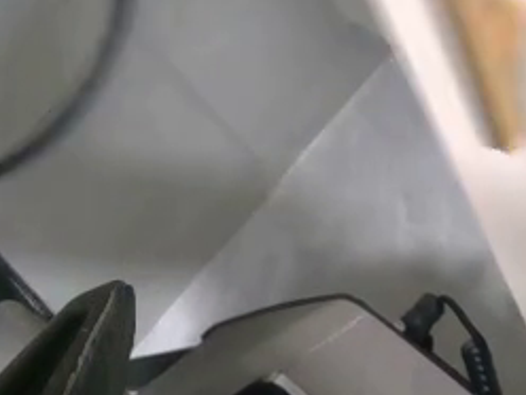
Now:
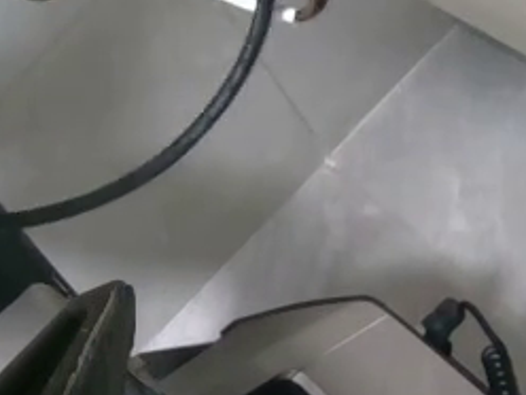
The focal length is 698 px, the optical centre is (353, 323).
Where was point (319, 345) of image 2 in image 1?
[300, 345]
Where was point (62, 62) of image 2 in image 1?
[24, 72]
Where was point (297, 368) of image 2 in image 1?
[279, 370]
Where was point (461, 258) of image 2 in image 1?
[437, 253]
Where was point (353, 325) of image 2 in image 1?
[333, 325]
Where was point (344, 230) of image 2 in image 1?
[320, 230]
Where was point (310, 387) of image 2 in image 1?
[292, 389]
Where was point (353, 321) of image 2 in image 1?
[333, 320]
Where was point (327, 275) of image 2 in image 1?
[304, 276]
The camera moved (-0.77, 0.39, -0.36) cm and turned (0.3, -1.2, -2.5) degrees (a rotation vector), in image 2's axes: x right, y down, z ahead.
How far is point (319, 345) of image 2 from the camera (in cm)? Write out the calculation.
Same point in image 1: (300, 345)
Lens distortion: small
Without the rotation = (300, 345) rotated by (-0.3, 1.2, 2.5) degrees = (314, 347)
Disparity in x = 314 - 319 = -5 px, too small to triangulate
Depth ≈ 67.2 cm
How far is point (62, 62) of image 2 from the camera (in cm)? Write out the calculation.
Same point in image 1: (24, 72)
Lens distortion: small
Without the rotation = (24, 72) rotated by (-0.3, 1.2, 2.5) degrees = (53, 65)
Disparity in x = 53 - 62 = -9 px, too small to triangulate
Depth ≈ 69.7 cm
